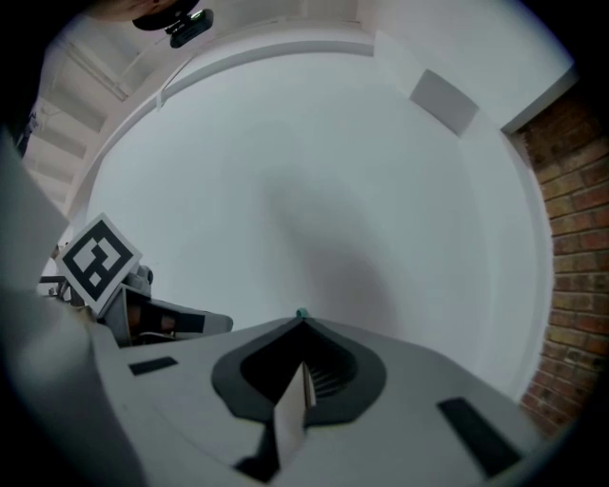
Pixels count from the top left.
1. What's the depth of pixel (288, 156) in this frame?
30.7 centimeters
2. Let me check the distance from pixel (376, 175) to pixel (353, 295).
26.8 centimeters
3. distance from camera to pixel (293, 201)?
29.5 centimeters
